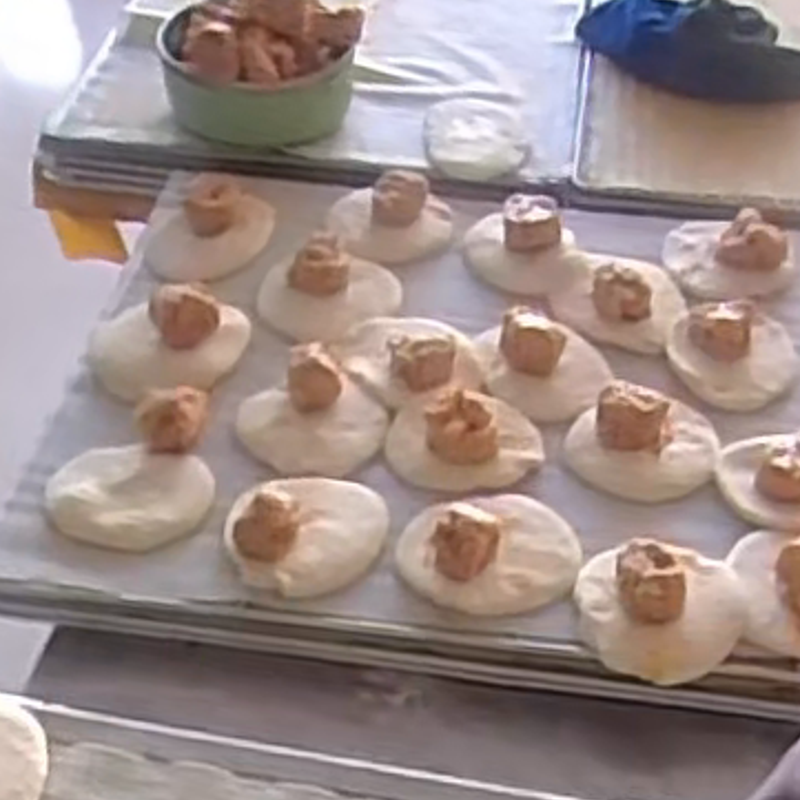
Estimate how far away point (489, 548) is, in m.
0.727
